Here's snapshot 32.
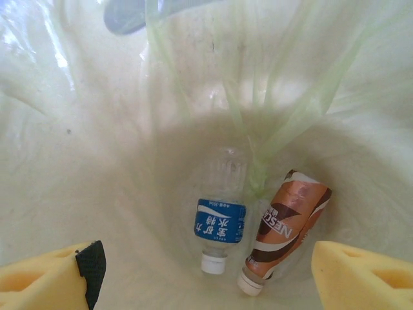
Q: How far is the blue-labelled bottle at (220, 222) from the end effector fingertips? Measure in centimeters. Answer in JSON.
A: {"value_cm": 21.5}
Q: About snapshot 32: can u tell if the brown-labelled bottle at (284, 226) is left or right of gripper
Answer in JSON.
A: {"value": "right"}
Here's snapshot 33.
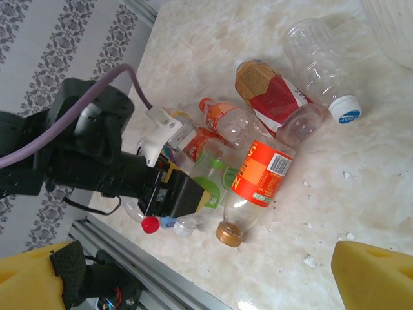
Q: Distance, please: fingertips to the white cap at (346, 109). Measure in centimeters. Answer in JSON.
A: {"value_cm": 27.0}
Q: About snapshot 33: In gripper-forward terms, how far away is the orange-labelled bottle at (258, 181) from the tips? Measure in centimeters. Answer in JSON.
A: {"value_cm": 21.2}
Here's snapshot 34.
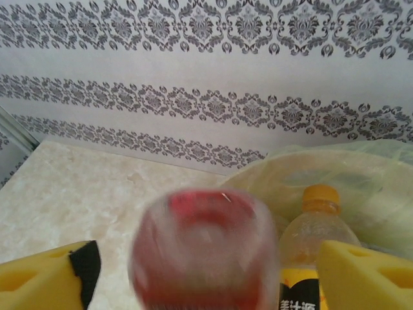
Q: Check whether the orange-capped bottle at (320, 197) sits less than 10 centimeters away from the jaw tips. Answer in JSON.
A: {"value": false}
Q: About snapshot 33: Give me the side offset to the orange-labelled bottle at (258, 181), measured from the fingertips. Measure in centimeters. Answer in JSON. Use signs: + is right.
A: {"right_cm": 6.7}
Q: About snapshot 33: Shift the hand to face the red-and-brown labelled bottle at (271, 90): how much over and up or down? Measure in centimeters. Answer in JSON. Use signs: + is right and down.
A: {"right_cm": 8.8, "down_cm": -0.5}
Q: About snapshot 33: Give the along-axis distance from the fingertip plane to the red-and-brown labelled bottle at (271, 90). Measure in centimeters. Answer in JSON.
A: {"value_cm": 28.0}
